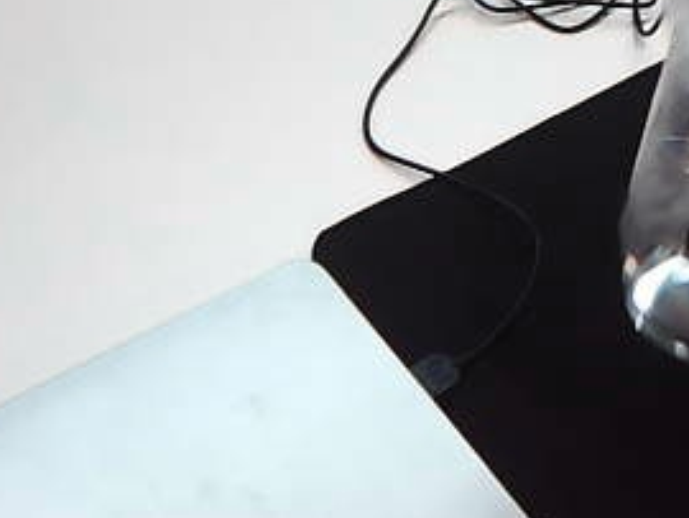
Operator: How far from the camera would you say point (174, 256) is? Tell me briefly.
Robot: Around 46.3 cm.
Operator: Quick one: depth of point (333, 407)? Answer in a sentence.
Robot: It's about 40.8 cm away.
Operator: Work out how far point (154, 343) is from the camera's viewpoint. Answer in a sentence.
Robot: It's about 41.6 cm away.
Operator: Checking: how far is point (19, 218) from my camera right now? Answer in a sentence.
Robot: The depth is 46.8 cm.
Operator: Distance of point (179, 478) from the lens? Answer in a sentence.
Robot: That's 38.7 cm.
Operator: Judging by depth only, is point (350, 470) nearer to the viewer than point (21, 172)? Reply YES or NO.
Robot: YES.
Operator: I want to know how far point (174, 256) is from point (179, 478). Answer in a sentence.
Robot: I'd say 10.6 cm.
